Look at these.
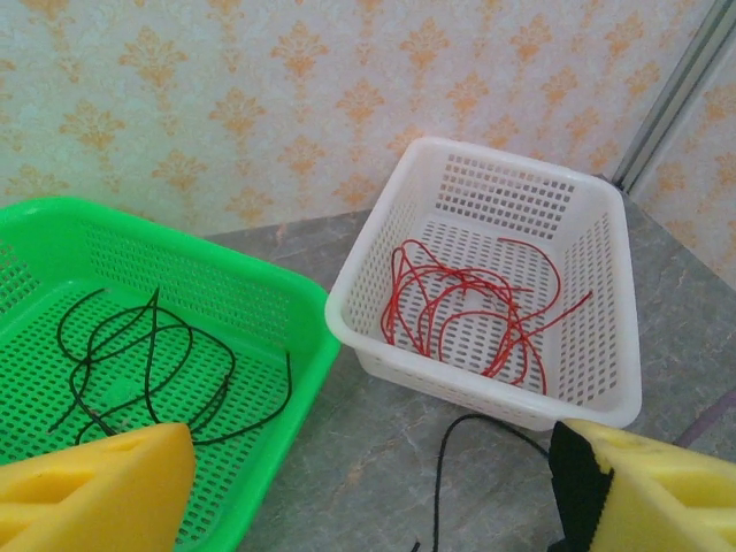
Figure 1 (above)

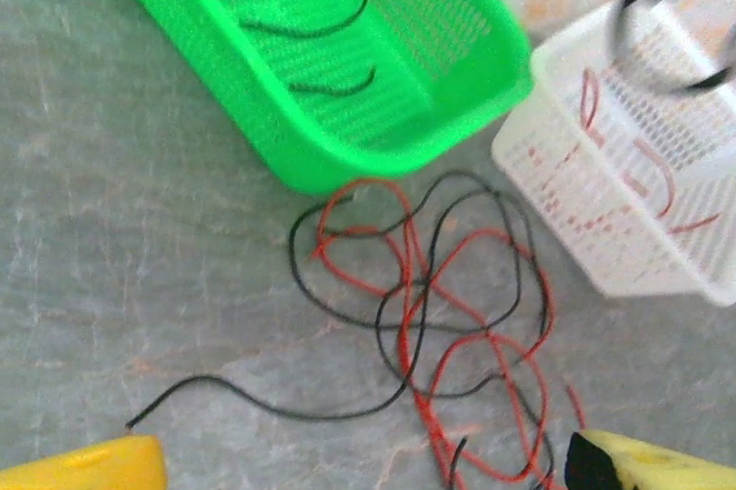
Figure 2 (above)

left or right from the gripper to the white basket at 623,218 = right
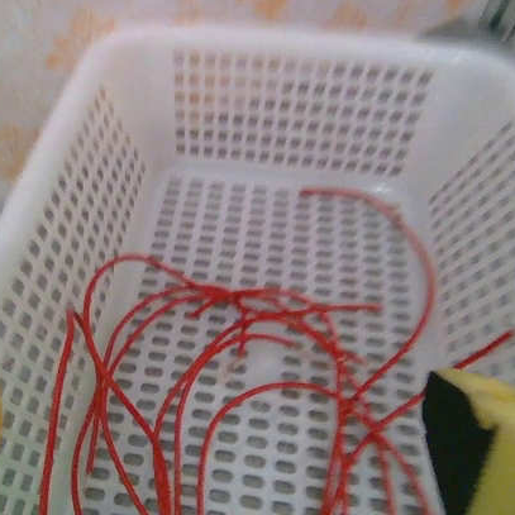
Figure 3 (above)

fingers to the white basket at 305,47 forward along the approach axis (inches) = 10
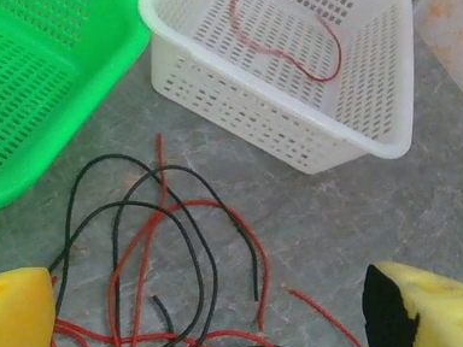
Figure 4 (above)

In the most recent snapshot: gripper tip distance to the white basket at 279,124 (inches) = 13
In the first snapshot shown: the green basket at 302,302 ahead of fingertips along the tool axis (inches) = 12
